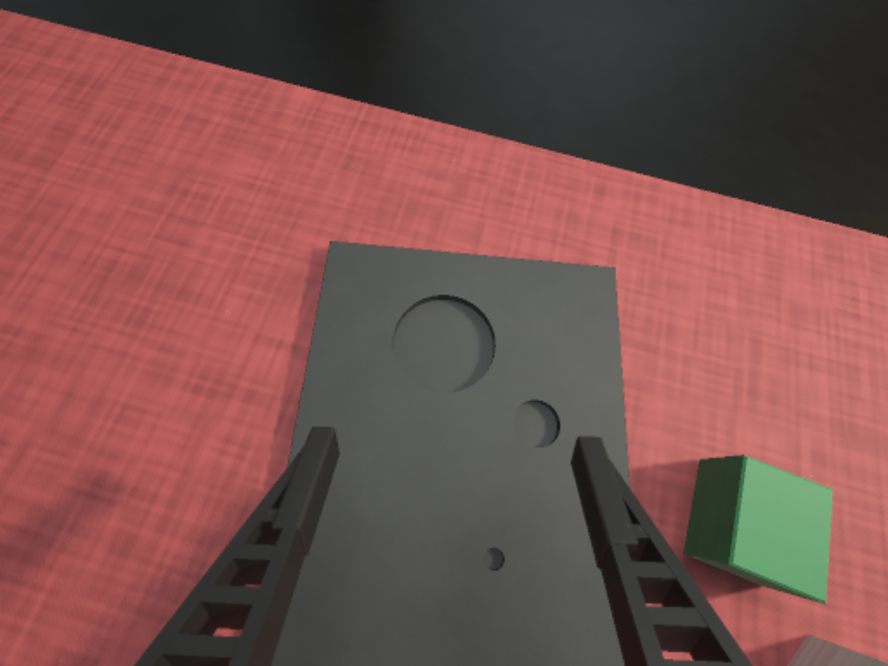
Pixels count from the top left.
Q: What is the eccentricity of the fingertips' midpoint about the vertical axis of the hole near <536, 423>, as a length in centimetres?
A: About 5 cm
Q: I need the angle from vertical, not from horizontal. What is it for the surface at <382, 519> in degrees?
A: About 90 deg
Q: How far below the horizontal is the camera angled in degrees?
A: About 70 deg
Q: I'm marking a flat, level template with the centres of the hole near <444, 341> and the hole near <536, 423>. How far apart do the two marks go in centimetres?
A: About 6 cm
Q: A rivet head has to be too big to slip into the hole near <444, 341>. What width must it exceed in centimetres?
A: About 5 cm
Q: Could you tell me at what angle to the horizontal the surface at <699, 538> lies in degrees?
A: About 90 deg
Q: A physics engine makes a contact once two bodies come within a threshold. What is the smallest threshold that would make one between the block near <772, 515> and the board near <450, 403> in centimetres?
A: About 3 cm
